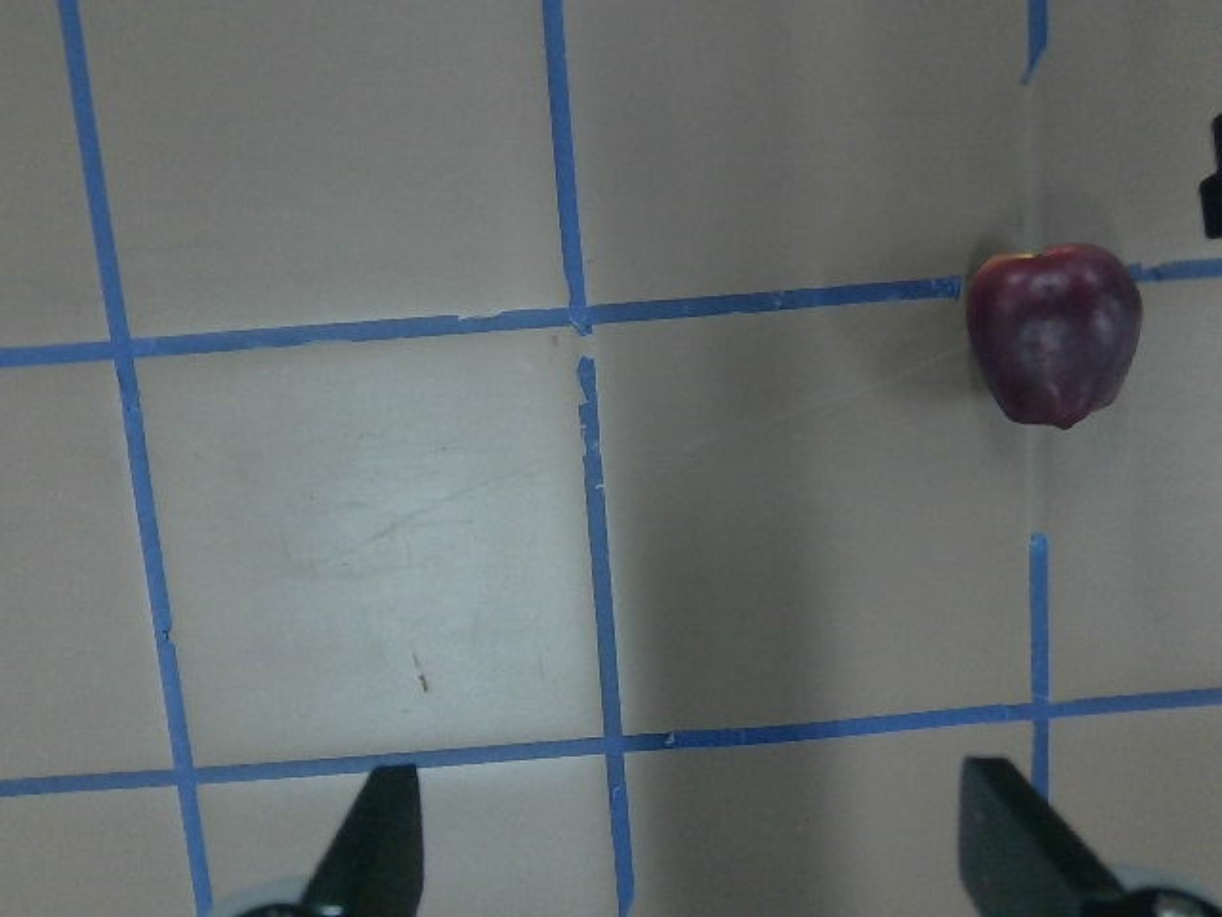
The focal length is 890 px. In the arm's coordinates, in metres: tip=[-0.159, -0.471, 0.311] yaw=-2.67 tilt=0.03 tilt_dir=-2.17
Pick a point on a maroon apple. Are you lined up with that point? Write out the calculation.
Maroon apple: at (1054, 316)
Going straight down, the gripper lands at: (630, 509)
Gap right in the image ≈ 0.192 m
Gap up in the image ≈ 0.094 m
Image right, in the arm's axes = (cos(yaw), sin(yaw)) = (cos(-2.67), sin(-2.67)) = (-0.891, -0.454)
Image up, in the arm's axes = (-sin(yaw), cos(yaw)) = (0.454, -0.891)
Move = gap right × image right + gap up × image up = 0.192 × (-0.891, -0.454) + 0.094 × (0.454, -0.891) = (-0.128, -0.171) m
Goal = tip + move = (-0.159, -0.471) + (-0.128, -0.171) = (-0.287, -0.642) m
Distance to move = √((-0.128)² + (-0.171)²) = 0.214 m
Lined up (within 0.02 m)? 0.214 ≥ 0.02, so no
